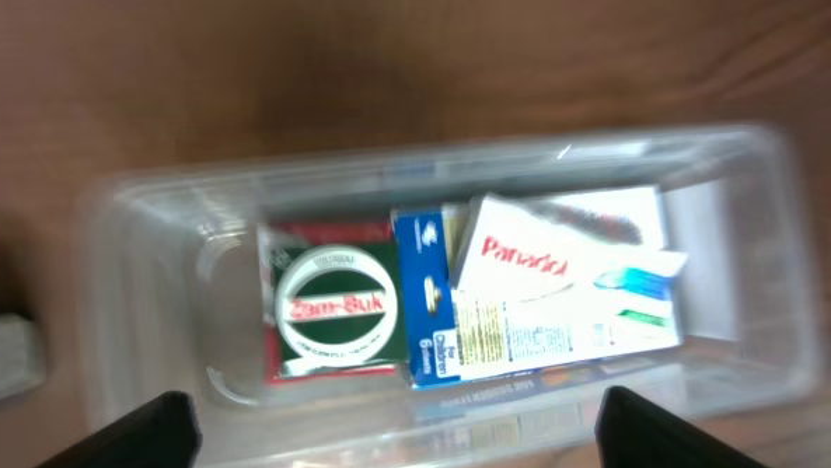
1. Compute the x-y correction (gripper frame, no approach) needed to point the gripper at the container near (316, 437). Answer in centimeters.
4.2 cm to the left, then 15.1 cm down
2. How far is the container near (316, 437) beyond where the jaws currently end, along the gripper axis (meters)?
0.127 m
